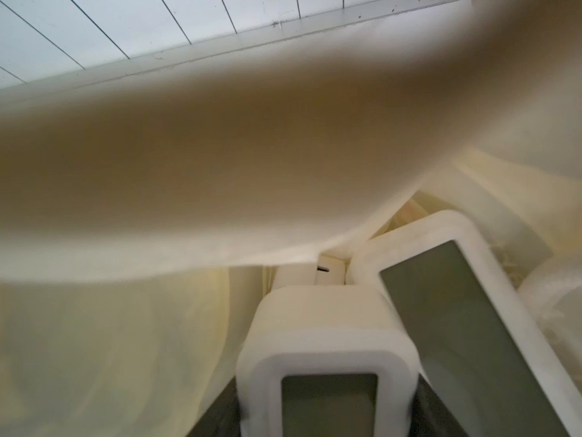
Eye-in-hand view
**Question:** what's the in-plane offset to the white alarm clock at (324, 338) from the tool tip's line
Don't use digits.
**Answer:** left two millimetres; up thirty millimetres

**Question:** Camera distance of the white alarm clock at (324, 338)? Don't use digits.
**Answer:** seventy-five millimetres

